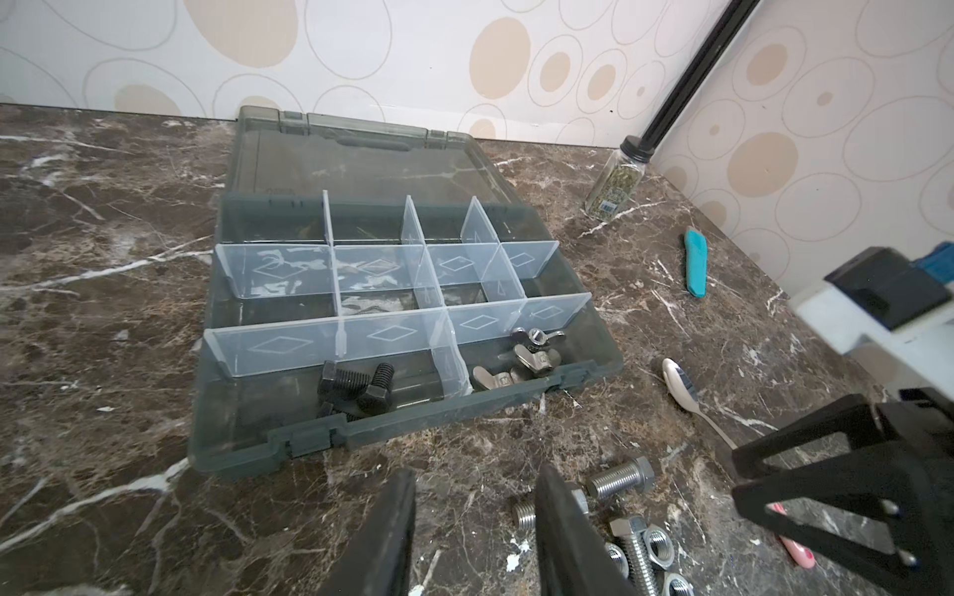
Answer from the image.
> Which way should I slide the crop box to centre the steel screw at (634, 473), right or left?
right
> If this picture were projected onto a screen, which side would the nut at (661, 549) be on for the audience in front: right or left?
right
> Which side should I shove the steel screw at (634, 473) from, left or right, so it slides out of the frame across the closer side edge?
left
> Pulling the nut at (661, 549) to centre it in the picture: is the trailing edge its right or left side?
right
